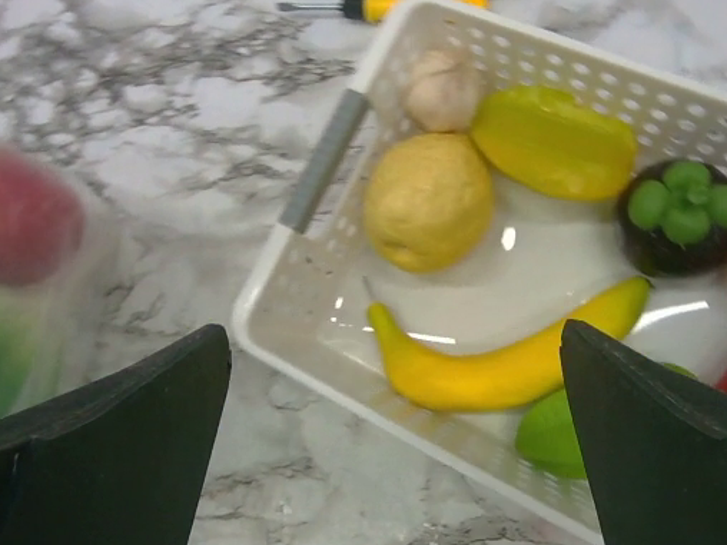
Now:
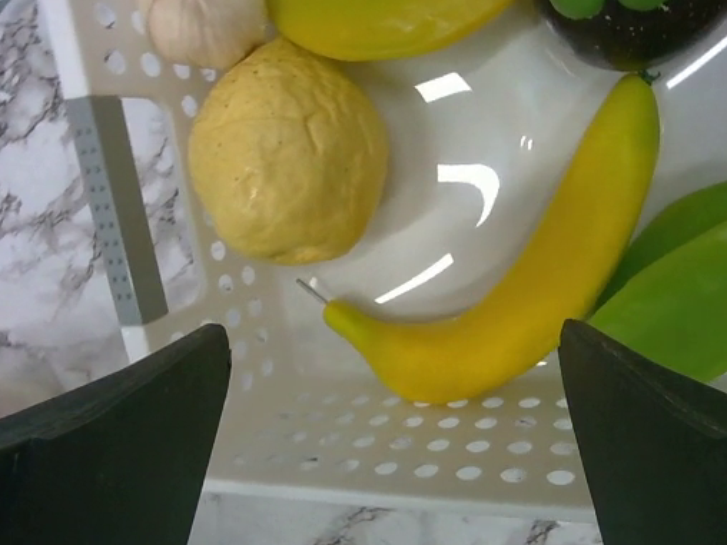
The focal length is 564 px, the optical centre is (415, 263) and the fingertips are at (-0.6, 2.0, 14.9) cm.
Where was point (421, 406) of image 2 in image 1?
[402, 399]
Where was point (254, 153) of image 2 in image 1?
[431, 181]
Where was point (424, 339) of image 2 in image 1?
[435, 355]
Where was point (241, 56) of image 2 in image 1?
[442, 131]
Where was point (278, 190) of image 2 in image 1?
[430, 208]
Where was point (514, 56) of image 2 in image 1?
[579, 233]
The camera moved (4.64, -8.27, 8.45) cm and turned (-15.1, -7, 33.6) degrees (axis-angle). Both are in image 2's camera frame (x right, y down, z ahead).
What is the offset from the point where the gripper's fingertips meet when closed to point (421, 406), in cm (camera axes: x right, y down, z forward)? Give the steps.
Same point in image 1: (402, 399)
Lens distortion: small
With the camera's turn undone = (402, 399) rotated by (15.1, 7, -33.6) degrees = (501, 222)
Shift in y = 222 - 406 = -184 px
Pixels from centre = 222 - 263 = -41 px
Depth = (focal length * move down - pixels from centre * move ahead) / shift = (564 * (-8.27) - (-41) * 8.45) / (-184) = (-4664.28 - (-346.45)) / (-184) = -4317.83 / (-184) = 23.5 cm
Right of the camera = (x - centre x) * depth / focal length = (421 - 415) * 23.5 / 564 = 0.2 cm
Down from the camera = (y - centre y) * depth / focal length = (406 - 263) * 23.5 / 564 = 6.0 cm
Offset = (right, down, depth) - fingertips = (0.2, 6.0, 23.5) - (-0.6, 2.0, 14.9) = (0.8, 4.0, 8.6) cm
Is that point where the fingertips would close? no
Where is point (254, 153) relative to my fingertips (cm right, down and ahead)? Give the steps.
Same point in image 1: (431, 181)
Lens distortion: small
With the camera's turn undone = (431, 181) rotated by (15.1, 7, -33.6) degrees = (403, 12)
Shift in x = 403 - 254 = 149 px
Pixels from centre = 403 - 415 = -12 px
Depth = (focal length * move right - pixels from centre * move ahead) / shift = (564 * 4.64 - (-12) * 8.45) / 149 = (2616.96 - (-101.4)) / 149 = 2718.36 / 149 = 18.2 cm
Right of the camera = (x - centre x) * depth / focal length = (254 - 415) * 18.2 / 564 = -5.2 cm
Down from the camera = (y - centre y) * depth / focal length = (153 - 263) * 18.2 / 564 = -3.5 cm
Offset = (right, down, depth) - fingertips = (-5.2, -3.5, 18.2) - (-0.6, 2.0, 14.9) = (-4.6, -5.5, 3.3) cm
Is that point where the fingertips would close? no
